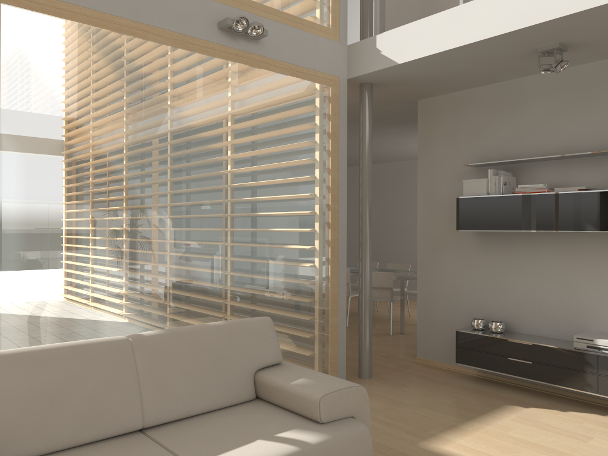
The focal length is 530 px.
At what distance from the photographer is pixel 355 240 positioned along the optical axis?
1127 centimetres

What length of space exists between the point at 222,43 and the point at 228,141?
71 centimetres

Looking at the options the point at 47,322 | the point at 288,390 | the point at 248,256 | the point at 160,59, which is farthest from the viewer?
the point at 248,256

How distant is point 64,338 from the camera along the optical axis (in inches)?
122

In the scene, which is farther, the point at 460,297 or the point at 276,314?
the point at 460,297

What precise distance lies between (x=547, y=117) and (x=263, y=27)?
2484mm

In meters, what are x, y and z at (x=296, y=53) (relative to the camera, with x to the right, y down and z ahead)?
(-0.06, -1.42, 4.29)

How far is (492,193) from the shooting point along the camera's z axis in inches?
179

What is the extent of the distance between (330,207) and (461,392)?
74.9 inches

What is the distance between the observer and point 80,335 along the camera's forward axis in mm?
3171

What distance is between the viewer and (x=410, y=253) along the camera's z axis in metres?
10.2

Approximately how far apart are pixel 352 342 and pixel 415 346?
0.74m

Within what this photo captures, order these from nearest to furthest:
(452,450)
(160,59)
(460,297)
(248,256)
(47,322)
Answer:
(47,322), (452,450), (160,59), (248,256), (460,297)

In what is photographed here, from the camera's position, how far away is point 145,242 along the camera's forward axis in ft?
11.3

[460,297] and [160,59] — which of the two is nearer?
[160,59]

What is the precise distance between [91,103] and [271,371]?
6.36ft

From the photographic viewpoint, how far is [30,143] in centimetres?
299

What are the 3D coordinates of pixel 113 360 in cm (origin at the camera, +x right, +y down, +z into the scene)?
(-89, 62, 245)

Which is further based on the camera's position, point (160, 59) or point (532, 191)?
point (532, 191)

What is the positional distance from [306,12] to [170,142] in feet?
5.64

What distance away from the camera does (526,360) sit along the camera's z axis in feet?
14.0

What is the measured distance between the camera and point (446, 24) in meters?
3.92

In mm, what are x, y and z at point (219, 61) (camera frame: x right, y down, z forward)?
(-612, -1205, 3810)
